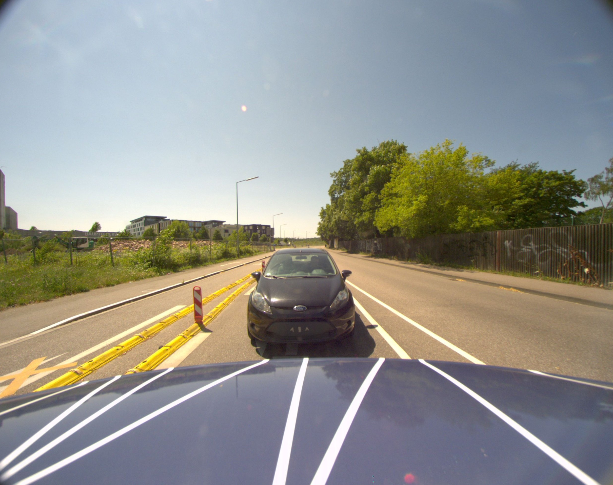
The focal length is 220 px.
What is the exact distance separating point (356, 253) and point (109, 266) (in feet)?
87.5

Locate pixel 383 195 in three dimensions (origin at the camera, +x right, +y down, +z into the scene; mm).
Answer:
(6697, -4027, 19516)

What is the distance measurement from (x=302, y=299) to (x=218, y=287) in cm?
684

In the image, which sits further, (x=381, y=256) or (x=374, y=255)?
(x=374, y=255)

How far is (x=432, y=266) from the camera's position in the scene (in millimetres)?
14712

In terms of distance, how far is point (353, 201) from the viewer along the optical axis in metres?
24.4

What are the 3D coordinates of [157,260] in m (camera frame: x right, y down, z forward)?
(-7.92, 0.98, 11.93)

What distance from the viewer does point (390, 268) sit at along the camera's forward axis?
1526cm

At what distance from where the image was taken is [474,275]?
1097 cm

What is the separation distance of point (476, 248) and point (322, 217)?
52.0 metres

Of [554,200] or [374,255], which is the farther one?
[554,200]

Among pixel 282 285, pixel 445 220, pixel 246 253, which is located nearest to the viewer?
pixel 282 285

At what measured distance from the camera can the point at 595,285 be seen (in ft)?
24.2

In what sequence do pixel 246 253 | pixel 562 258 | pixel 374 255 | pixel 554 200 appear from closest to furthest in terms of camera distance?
pixel 562 258 → pixel 374 255 → pixel 246 253 → pixel 554 200

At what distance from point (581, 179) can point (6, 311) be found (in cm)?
7035

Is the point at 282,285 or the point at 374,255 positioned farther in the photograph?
the point at 374,255

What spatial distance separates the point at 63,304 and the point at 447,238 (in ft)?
58.9

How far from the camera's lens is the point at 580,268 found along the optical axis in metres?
7.79

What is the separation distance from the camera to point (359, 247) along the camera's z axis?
33631mm

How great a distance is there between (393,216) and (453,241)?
3.88 m

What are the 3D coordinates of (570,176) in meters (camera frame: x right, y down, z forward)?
(52.45, -13.13, 44.85)

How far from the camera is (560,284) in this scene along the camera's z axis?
805 centimetres

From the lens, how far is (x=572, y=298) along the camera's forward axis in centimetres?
644
